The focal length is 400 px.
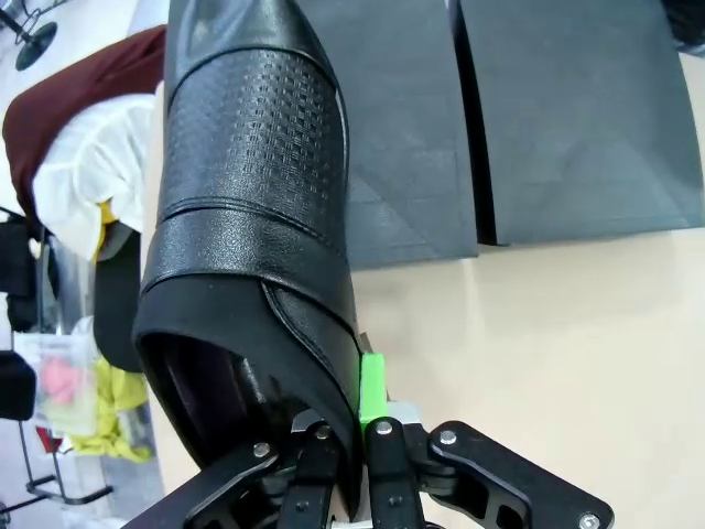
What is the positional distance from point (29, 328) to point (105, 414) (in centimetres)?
46.2

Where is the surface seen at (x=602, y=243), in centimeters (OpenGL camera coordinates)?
(22.4, 2.6, -31.5)

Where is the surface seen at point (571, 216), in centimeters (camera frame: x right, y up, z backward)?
(15.4, 3.9, -25.5)

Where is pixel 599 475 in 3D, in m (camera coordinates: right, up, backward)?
(0.224, -0.187, -0.284)

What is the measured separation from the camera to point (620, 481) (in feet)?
0.919

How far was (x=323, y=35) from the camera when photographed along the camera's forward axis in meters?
0.249

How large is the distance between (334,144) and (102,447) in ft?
4.422

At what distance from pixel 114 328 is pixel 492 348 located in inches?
33.05

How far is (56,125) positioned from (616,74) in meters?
0.840

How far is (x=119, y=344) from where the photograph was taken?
0.797 metres

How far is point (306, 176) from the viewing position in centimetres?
12.5

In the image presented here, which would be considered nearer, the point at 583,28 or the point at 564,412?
the point at 583,28

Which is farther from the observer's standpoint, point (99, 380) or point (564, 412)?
point (99, 380)

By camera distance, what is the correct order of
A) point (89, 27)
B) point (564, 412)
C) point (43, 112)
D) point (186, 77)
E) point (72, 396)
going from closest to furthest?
point (186, 77) → point (564, 412) → point (43, 112) → point (72, 396) → point (89, 27)

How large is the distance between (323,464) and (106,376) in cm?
129.3

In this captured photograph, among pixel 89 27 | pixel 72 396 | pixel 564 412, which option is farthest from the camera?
pixel 89 27

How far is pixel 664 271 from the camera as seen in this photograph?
30.6cm

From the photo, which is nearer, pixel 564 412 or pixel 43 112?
pixel 564 412

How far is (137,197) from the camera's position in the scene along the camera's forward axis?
2.470 feet

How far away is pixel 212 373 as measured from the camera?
0.442ft

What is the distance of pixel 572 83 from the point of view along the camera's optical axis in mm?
246

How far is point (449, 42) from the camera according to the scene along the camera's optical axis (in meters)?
0.246

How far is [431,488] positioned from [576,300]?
27.2 cm
